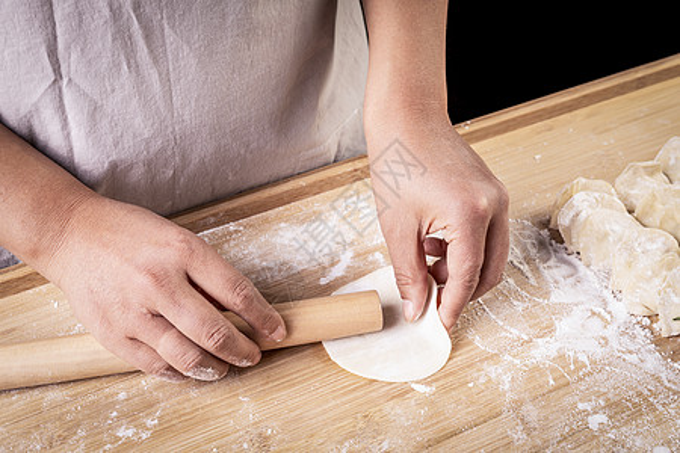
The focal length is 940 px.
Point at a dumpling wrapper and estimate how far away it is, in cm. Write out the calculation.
Pixel: (395, 337)
Opposite edges: (324, 342), (451, 348)
Size in the image = sqrt((451 - 324)^2 + (348 - 342)^2) = 127 px
Physical size: about 8.3 cm
Depth = focal length * physical size / size in the image = 940 * 8.3 / 127 = 61.4 cm
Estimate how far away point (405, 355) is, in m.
0.61
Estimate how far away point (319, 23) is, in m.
0.69
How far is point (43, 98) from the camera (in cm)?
61.6
